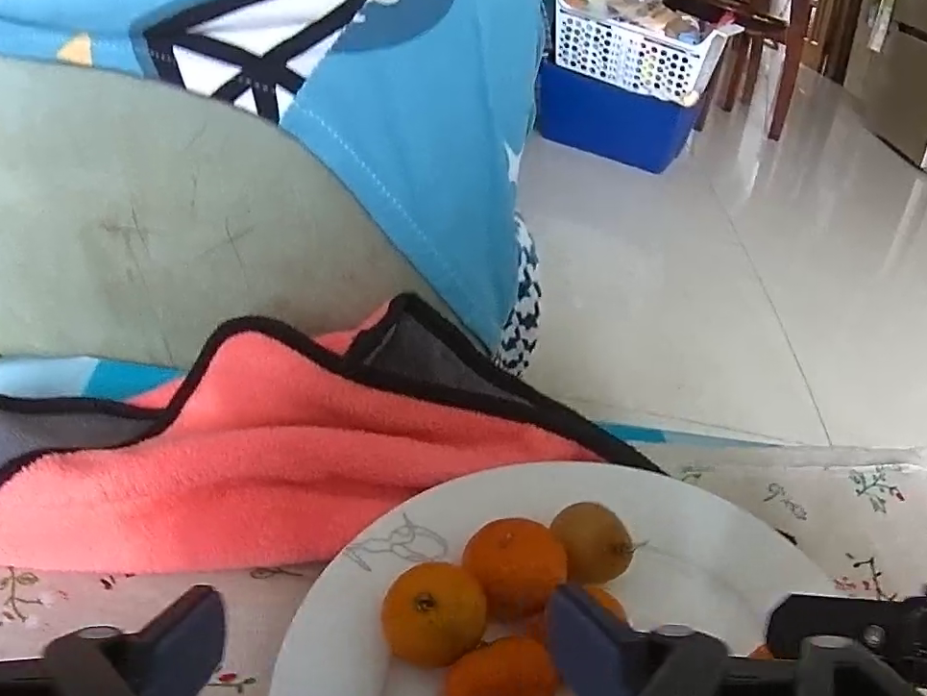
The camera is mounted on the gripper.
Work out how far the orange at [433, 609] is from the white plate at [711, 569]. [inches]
4.4 inches

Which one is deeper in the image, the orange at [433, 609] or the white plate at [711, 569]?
the white plate

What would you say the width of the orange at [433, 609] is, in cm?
3.1 centimetres

